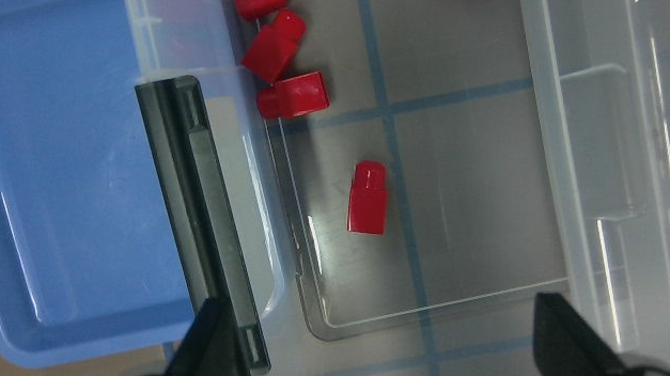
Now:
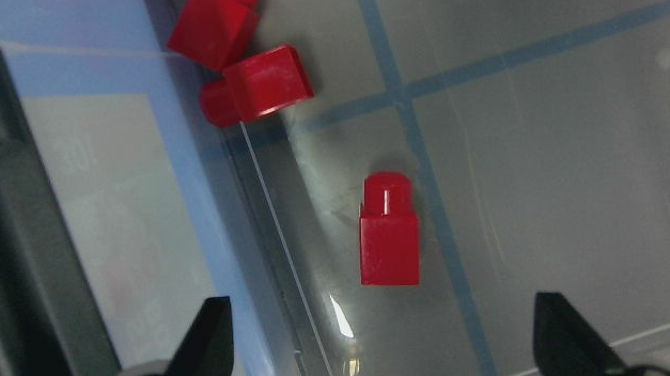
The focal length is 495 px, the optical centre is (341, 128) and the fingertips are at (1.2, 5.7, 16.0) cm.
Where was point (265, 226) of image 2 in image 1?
[286, 188]
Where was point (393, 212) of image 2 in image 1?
[372, 187]
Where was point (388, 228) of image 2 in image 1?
[367, 197]
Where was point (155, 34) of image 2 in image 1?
[232, 53]
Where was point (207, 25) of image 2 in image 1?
[268, 53]
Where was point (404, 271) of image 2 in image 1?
[374, 225]
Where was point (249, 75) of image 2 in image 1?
[292, 89]
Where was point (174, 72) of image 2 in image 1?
[242, 79]
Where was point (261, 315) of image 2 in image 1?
[280, 244]
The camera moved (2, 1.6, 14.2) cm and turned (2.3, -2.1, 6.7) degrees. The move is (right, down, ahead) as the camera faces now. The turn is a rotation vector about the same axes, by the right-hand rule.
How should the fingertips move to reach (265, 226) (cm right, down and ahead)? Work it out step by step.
Same point in image 1: (286, 188)
Lens distortion: small
Corrected for the turn = (286, 188) rotated by (-2.3, 2.1, -6.7) degrees = (313, 213)
Disparity in x = 313 - 265 = 48 px
Pixels from centre = 313 - 341 = -28 px
Depth = (focal length * move right - pixels from centre * move ahead) / disparity = (495 * 2 - (-28) * 14.2) / 48 = (990 - (-397.6)) / 48 = 1387.6 / 48 = 28.9 cm
Right of the camera = (x - centre x) * depth / focal length = (265 - 341) * 28.9 / 495 = -4.4 cm
Down from the camera = (y - centre y) * depth / focal length = (226 - 128) * 28.9 / 495 = 5.7 cm
Offset = (right, down, depth) - fingertips = (-4.4, 5.7, 28.9) - (1.2, 5.7, 16.0) = (-5.6, 0.0, 12.9) cm
Between the fingers? no
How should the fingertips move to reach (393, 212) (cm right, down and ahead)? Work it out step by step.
Same point in image 1: (372, 187)
Lens distortion: small, but there's too little parallax to triangulate reliably
Estimated depth ~ 26.1 cm
Right of the camera = (x - centre x) * depth / focal length = (393 - 341) * 26.1 / 495 = 2.7 cm
Down from the camera = (y - centre y) * depth / focal length = (212 - 128) * 26.1 / 495 = 4.4 cm
Offset = (right, down, depth) - fingertips = (2.7, 4.4, 26.1) - (1.2, 5.7, 16.0) = (1.5, -1.3, 10.1) cm
Between the fingers? no
